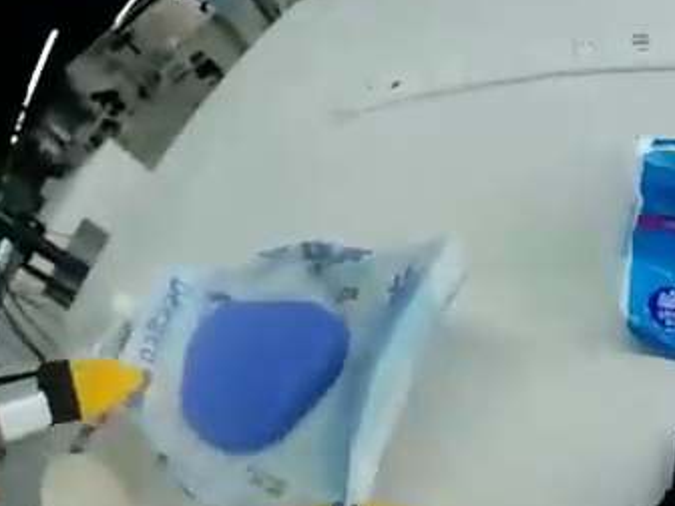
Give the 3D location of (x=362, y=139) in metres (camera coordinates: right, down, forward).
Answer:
(0.019, -0.087, 0.317)

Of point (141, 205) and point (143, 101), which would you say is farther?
point (143, 101)

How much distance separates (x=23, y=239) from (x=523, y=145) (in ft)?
2.434

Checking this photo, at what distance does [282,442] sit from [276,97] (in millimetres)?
458

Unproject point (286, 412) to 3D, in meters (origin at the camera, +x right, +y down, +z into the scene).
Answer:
(-0.019, 0.060, 0.151)

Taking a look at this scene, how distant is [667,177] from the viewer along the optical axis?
0.369ft

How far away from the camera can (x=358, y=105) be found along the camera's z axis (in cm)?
35.6

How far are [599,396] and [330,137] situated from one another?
28.7cm

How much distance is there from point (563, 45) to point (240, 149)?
1.148ft

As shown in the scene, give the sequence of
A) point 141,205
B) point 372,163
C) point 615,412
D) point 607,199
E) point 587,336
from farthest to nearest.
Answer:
point 141,205 → point 372,163 → point 607,199 → point 587,336 → point 615,412

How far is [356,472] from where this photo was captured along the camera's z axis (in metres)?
0.118

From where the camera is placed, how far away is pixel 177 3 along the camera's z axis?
12.913 ft

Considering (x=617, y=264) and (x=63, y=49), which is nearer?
(x=617, y=264)

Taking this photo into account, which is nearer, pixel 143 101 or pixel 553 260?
pixel 553 260

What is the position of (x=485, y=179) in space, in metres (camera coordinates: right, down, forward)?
(0.079, -0.041, 0.219)

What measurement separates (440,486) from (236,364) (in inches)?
4.04

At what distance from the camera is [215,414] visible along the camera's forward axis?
17.2 cm

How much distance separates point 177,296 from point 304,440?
13.7 cm

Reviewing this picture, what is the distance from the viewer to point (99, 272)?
569 mm

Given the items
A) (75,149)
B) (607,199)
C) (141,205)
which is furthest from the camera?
(75,149)

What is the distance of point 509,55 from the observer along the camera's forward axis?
277mm

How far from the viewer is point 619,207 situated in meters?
0.160

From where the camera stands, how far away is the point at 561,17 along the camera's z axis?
0.895ft
